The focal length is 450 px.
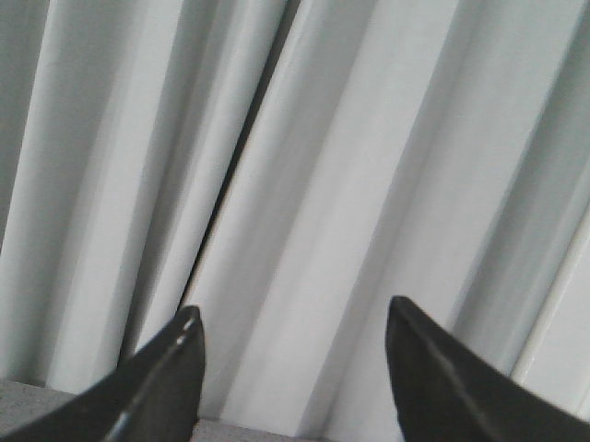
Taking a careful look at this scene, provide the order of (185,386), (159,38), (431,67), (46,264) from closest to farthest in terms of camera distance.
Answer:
(185,386) → (159,38) → (431,67) → (46,264)

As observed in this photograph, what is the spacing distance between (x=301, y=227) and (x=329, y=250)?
5.2 centimetres

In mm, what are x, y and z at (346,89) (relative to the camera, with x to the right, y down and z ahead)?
(72, -162, 612)

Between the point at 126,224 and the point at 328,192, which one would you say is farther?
the point at 328,192

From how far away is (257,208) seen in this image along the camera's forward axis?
2.054 feet

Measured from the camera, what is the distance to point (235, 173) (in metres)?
0.611

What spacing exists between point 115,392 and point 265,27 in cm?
54.9

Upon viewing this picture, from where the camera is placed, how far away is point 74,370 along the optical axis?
65.4 cm

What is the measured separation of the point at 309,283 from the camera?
0.666m

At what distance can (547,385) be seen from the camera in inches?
27.12

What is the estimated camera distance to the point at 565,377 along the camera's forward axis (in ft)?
2.229

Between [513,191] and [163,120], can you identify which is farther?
[513,191]

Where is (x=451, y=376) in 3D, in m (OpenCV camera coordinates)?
(0.026, 0.028, 0.076)

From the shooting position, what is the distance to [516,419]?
6.3cm

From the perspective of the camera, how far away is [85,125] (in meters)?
0.595

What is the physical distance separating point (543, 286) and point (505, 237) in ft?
0.292

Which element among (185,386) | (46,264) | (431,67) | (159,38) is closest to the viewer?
(185,386)

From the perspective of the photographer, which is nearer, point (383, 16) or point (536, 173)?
point (383, 16)

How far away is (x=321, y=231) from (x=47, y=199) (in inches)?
14.57

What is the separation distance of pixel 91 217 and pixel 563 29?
66.0cm

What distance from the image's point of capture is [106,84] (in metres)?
0.588

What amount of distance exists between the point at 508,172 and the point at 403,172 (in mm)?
144

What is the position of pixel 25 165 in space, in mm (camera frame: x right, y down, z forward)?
(-331, -56, 568)
